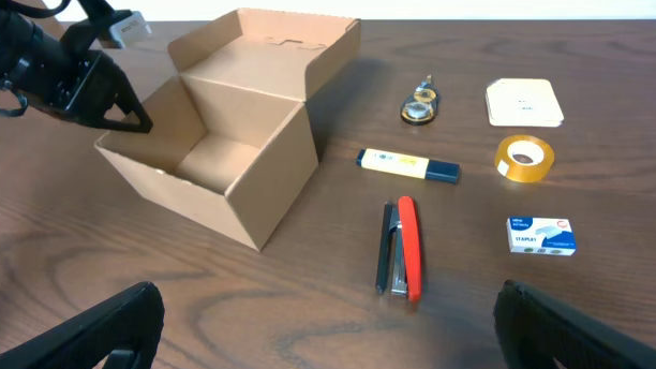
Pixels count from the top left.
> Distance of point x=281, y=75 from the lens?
40.7 cm
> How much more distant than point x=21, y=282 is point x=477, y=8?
18.8 cm
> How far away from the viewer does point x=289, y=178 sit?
37.9 cm
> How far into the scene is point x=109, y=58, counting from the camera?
32.3 cm
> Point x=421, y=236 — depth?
35.5 cm
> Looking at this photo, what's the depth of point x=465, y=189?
38.1 cm
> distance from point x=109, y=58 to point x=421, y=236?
34.9 cm
